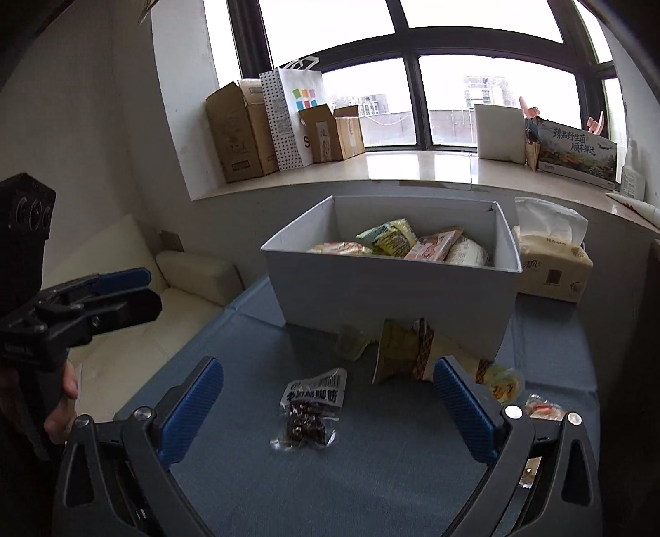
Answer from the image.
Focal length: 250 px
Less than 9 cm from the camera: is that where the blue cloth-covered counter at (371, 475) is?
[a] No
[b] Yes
a
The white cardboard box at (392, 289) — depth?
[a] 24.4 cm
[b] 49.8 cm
a
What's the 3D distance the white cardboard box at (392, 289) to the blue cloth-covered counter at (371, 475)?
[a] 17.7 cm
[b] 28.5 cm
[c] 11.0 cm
a
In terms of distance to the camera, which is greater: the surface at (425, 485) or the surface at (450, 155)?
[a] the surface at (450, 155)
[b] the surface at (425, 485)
a
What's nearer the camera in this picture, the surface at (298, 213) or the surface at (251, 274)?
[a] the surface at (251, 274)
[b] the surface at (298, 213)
b
